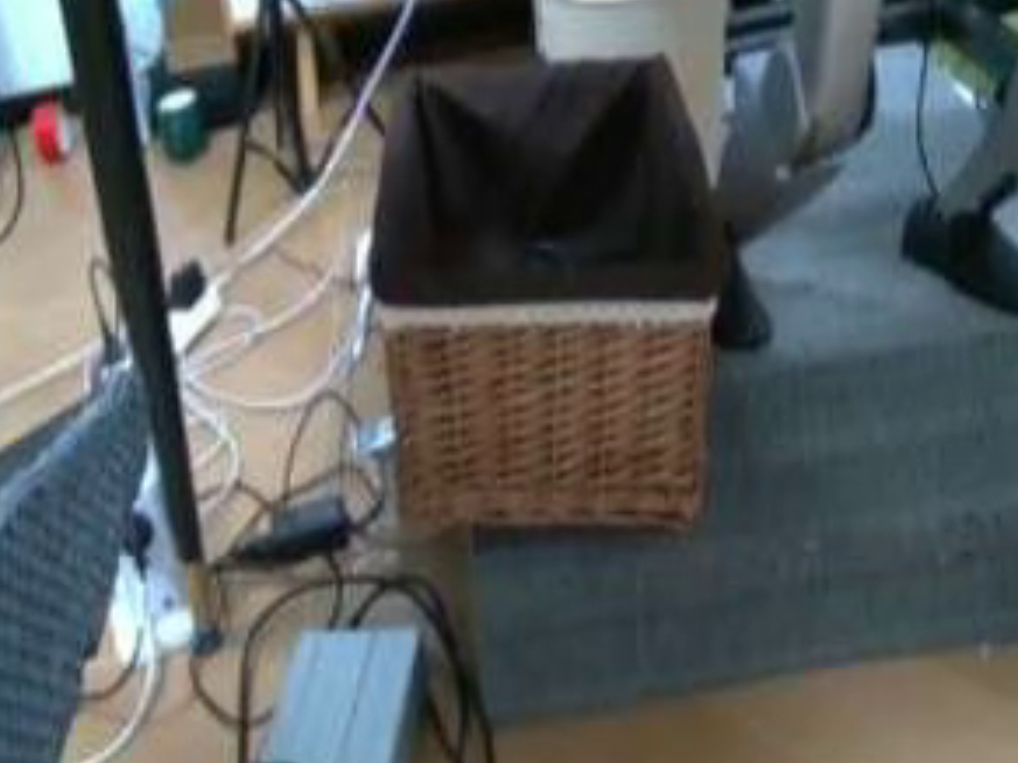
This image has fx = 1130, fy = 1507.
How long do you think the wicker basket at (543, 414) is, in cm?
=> About 28.6 cm, I think.
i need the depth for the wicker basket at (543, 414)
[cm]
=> I'd estimate 103.7 cm.
